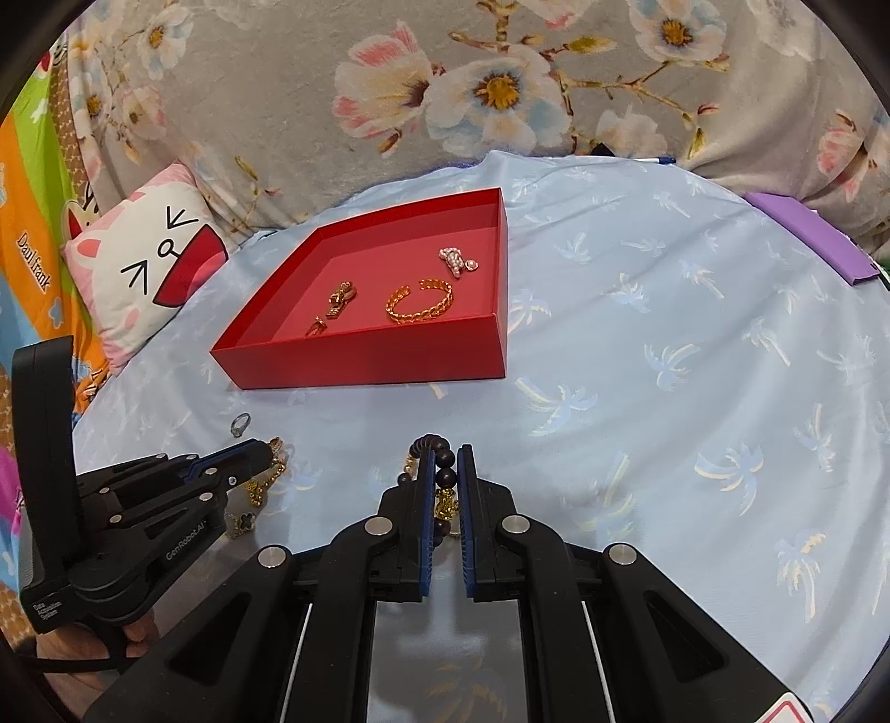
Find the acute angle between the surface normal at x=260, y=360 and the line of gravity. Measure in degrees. About 90 degrees.
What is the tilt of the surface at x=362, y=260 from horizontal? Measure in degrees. About 3 degrees.
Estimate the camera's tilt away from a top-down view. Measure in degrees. About 48 degrees.
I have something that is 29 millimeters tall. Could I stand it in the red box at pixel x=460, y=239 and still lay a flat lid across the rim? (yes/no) Yes.
